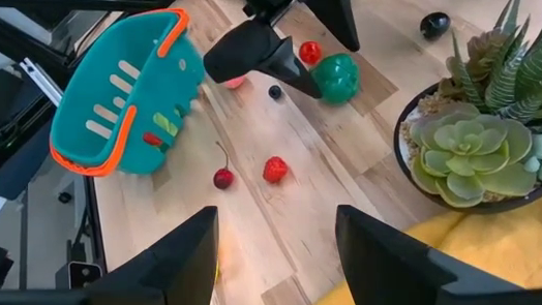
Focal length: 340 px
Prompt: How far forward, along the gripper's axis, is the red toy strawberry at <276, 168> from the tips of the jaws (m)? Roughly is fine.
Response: 0.22 m

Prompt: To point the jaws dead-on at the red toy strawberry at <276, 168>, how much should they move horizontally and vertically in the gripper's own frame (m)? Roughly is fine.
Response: right: 0.02 m and down: 0.07 m

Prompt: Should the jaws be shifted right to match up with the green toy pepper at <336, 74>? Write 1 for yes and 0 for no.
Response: 1

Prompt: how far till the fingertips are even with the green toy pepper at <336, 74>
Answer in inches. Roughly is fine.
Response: 9 in

